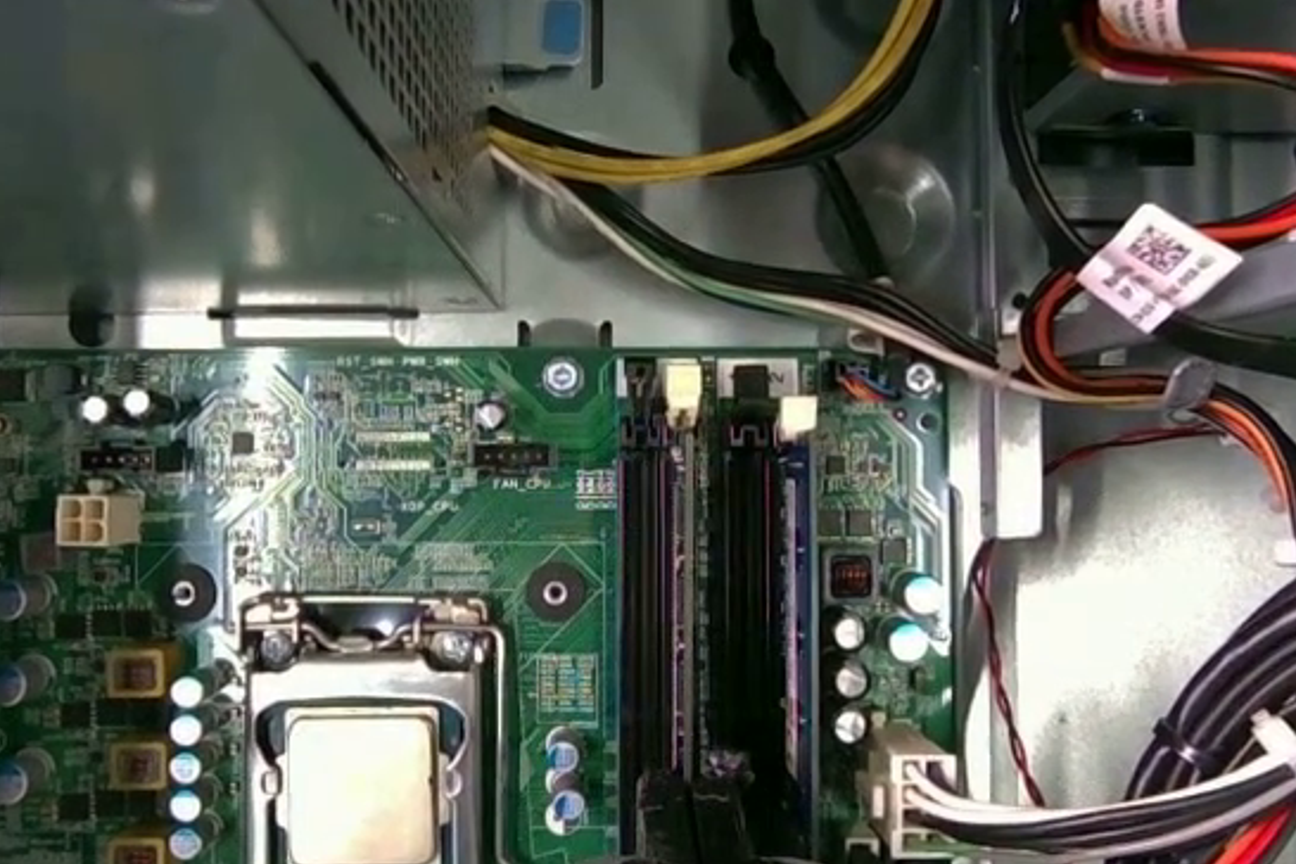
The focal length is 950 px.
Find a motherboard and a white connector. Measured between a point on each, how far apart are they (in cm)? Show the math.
Motherboard: pixel (264, 644), depth ~ 18.7 cm
White connector: pixel (898, 751), depth ~ 17.1 cm
Offset across the image ~ 12.3 cm
Depth offset = 18.7 - 17.1 = 1.6 cm
Straight-line distance = sqrt(offset across the image**2 + depth offset**2) = sqrt(12.3**2 + 1.6**2) = 12.4 cm
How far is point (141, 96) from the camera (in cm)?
8.3
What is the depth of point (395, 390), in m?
0.192
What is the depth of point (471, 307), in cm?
19.5
